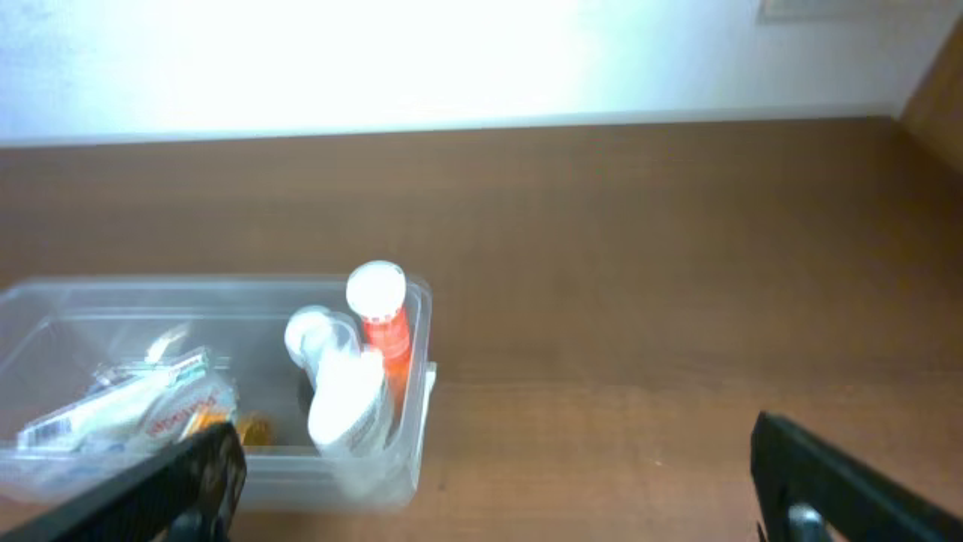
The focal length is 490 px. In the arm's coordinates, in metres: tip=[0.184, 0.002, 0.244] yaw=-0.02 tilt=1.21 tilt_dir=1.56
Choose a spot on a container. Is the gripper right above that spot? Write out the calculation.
Container: at (82, 325)
Spot straight below the gripper: below the image
Offset right in the image ≈ -0.319 m
Offset up in the image ≈ 0.193 m
Image right, in the arm's axes = (cos(yaw), sin(yaw)) = (cos(-0.02), sin(-0.02)) = (1.000, -0.020)
Image up, in the arm's axes = (-sin(yaw), cos(yaw)) = (0.020, 1.000)
Move = offset right × image right + offset up × image up = -0.319 × (1.000, -0.020) + 0.193 × (0.020, 1.000) = (-0.315, 0.199) m
Goal = tip + move = (0.184, 0.002) + (-0.315, 0.199) = (-0.131, 0.201) m
Length of the move = √((-0.315)² + 0.199²) = 0.373 m
Lined up (within 0.02 m)? 0.373 ≥ 0.02, so no
